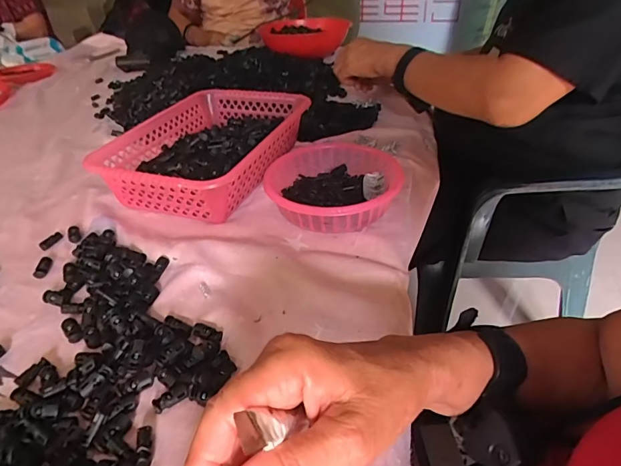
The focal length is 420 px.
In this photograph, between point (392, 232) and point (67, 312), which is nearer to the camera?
point (67, 312)

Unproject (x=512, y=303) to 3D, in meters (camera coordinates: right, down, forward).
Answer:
(0.515, 0.179, 1.082)

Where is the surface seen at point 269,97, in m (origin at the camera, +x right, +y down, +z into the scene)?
(-0.067, -0.222, 0.694)

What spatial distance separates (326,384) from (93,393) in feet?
0.749

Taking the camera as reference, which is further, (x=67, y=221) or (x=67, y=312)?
(x=67, y=221)

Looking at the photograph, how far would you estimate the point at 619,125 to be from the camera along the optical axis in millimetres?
583

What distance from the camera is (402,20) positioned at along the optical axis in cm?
198.3

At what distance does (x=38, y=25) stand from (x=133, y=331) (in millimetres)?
1461

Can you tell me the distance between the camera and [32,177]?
2.157 feet

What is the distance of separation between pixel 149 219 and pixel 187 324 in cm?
20.5

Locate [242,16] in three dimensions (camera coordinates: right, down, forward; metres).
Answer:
(-0.209, -0.667, 1.308)

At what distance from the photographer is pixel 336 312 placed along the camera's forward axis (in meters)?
0.408

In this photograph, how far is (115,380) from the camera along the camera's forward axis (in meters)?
0.352

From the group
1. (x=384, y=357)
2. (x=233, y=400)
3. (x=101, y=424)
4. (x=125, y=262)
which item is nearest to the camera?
(x=233, y=400)

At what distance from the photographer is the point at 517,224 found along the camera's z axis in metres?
0.651

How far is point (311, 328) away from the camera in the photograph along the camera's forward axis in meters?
0.401

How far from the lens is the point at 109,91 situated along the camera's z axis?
95.9 cm

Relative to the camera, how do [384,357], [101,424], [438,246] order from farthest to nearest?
[438,246] > [101,424] > [384,357]

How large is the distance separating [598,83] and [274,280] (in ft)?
1.477

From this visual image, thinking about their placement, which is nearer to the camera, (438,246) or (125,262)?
(125,262)

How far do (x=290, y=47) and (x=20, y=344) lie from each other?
2.871 ft

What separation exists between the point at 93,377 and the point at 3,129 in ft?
2.316

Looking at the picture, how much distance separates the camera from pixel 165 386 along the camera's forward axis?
352 millimetres
